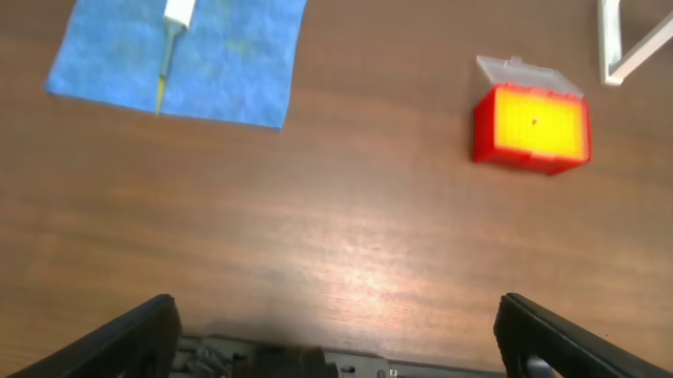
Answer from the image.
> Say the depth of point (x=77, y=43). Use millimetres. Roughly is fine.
About 427mm
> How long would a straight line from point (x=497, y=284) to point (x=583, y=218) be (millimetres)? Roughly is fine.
About 157mm
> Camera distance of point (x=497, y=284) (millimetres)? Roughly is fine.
About 414mm
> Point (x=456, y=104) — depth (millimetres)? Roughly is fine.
About 472mm
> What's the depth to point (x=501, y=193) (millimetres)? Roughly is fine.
About 446mm
